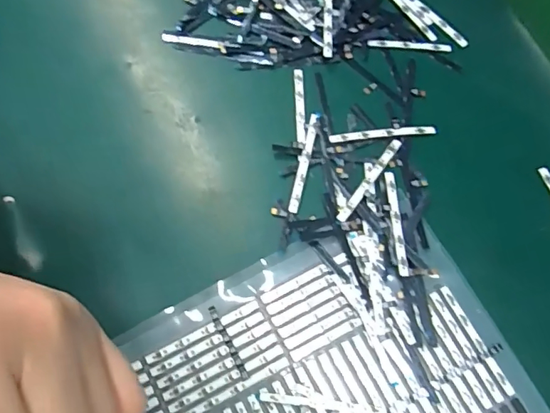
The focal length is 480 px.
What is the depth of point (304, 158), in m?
0.261
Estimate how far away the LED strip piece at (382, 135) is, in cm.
26.9
